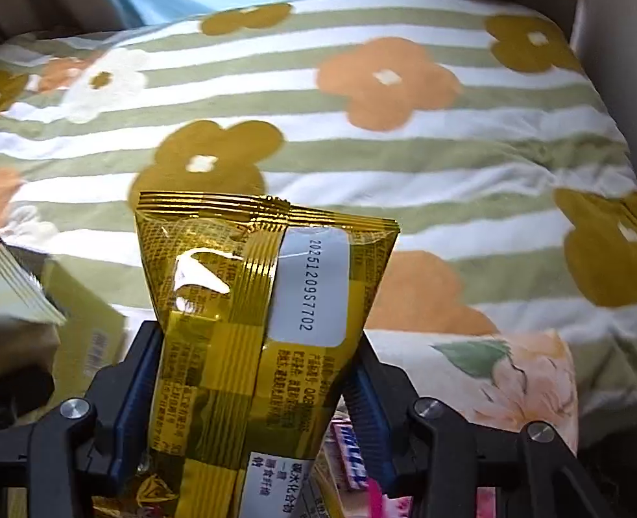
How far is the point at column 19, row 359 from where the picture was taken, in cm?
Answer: Approximately 10.1 cm
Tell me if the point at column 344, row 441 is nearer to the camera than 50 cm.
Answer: Yep
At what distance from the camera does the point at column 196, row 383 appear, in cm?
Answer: Approximately 9.4 cm
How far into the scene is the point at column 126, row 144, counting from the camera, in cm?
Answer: Approximately 72.4 cm
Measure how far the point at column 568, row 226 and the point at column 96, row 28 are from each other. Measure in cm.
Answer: Approximately 155.8 cm
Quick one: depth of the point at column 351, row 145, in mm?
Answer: Approximately 648 mm
